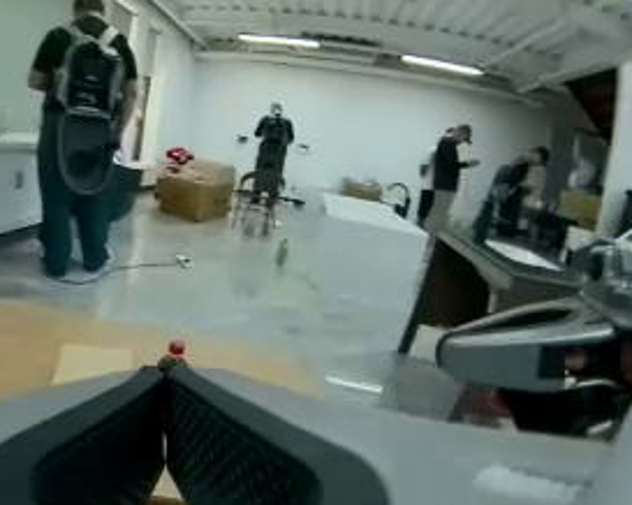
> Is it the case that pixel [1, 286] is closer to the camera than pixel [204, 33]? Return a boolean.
True
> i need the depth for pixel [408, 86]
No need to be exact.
531 cm
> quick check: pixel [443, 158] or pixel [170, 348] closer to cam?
Pixel [170, 348]
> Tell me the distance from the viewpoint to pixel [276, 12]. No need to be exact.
443 cm
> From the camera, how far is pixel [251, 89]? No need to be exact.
523 cm
